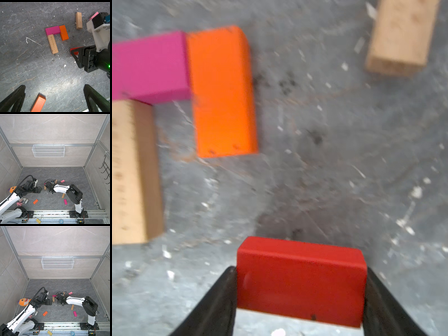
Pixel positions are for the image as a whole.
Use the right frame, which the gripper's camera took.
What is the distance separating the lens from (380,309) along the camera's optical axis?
67mm

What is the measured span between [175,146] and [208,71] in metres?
0.05

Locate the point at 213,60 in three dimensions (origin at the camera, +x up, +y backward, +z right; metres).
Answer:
(0.051, -0.099, -0.033)

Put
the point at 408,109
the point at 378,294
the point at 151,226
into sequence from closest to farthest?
the point at 378,294
the point at 408,109
the point at 151,226

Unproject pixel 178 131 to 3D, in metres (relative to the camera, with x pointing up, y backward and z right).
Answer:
(0.020, -0.121, -0.061)

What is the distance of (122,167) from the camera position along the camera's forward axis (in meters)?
0.11

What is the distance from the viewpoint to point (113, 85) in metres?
0.11

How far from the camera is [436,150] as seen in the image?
3.64 inches

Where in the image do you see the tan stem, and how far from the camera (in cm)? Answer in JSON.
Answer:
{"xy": [125, 171], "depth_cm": 11.3}

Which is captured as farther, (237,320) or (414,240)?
(414,240)

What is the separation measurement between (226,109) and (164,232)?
8.3 centimetres

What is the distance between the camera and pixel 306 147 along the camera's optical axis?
0.11m

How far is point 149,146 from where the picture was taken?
117 millimetres

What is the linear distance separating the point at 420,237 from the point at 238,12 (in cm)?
15.6

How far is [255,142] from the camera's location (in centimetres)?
10.6

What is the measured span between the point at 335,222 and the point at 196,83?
102 mm

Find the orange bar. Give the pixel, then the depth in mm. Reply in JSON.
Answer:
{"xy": [221, 92], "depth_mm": 99}

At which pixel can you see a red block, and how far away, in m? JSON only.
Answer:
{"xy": [300, 279], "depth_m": 0.084}

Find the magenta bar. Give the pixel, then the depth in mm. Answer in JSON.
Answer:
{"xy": [137, 67], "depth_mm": 108}

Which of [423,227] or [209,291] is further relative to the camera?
[423,227]

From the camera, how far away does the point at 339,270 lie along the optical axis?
80mm
